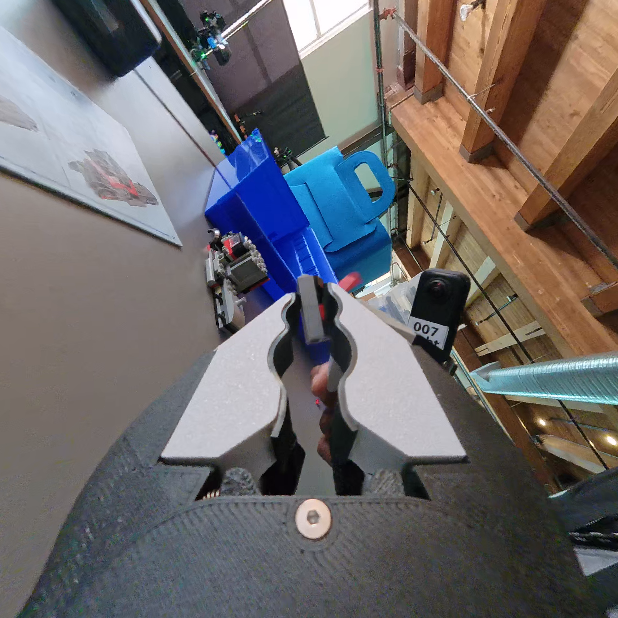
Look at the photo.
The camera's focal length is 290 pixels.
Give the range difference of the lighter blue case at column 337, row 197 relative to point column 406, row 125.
Approximately -368.0 cm
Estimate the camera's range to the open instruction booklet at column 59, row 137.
Approximately 18.3 cm
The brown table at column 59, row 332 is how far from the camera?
Approximately 12.0 cm
